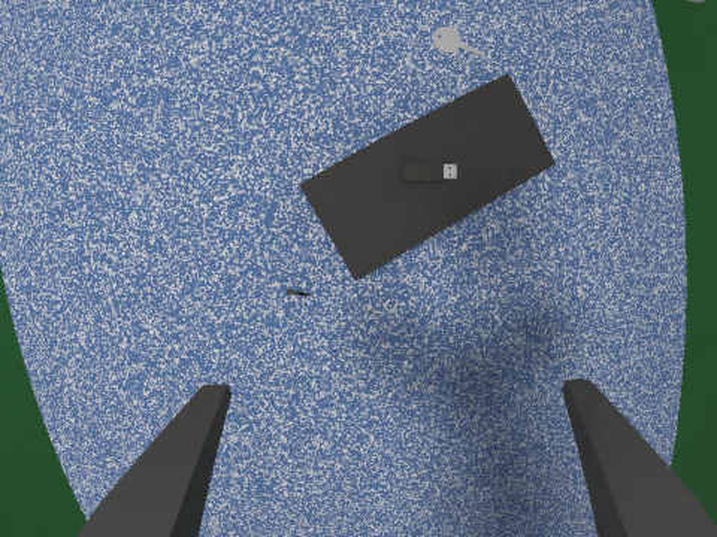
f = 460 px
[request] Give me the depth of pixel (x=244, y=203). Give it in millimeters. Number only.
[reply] 404
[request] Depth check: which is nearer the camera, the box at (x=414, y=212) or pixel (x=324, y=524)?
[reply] box at (x=414, y=212)
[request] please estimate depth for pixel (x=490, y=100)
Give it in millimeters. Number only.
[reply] 372
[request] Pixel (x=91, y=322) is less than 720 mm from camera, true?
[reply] yes
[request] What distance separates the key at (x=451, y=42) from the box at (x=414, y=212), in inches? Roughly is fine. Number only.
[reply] 7
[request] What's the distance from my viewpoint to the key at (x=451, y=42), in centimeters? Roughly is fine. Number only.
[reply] 39
